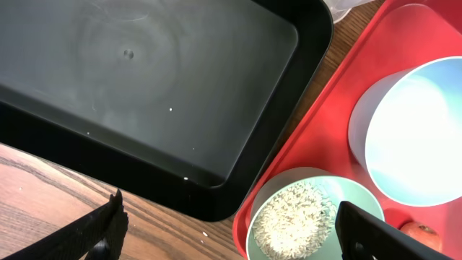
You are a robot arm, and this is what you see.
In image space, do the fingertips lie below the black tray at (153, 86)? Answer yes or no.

Yes.

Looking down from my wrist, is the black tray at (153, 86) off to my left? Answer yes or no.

Yes.

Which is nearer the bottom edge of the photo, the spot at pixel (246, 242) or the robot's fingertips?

The spot at pixel (246, 242).

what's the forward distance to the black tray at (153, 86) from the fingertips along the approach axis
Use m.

Approx. 0.129 metres.

